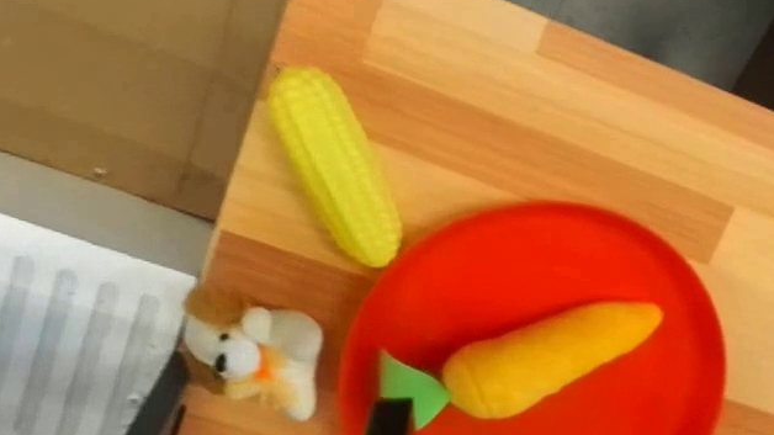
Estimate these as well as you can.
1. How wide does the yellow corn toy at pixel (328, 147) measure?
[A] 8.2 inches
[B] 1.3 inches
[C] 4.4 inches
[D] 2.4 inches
B
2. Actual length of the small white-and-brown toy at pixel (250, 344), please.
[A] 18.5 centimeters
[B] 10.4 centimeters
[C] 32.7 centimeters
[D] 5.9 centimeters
D
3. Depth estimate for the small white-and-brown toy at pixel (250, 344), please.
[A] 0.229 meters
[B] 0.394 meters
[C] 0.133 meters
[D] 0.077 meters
B
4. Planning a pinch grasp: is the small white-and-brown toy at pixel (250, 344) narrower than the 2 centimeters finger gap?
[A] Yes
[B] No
B
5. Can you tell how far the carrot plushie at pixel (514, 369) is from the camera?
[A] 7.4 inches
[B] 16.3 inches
B
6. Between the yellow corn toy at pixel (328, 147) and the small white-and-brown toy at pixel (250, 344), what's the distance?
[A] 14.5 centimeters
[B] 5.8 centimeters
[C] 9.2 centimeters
C
